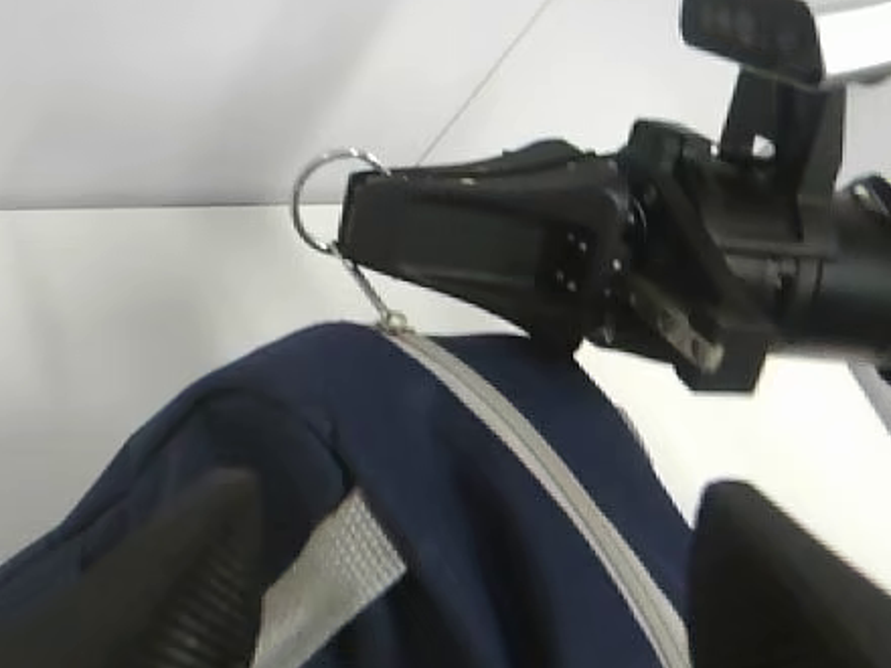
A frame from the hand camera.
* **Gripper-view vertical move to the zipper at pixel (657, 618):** down
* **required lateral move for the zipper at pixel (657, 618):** right
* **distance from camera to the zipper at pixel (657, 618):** 0.22 m
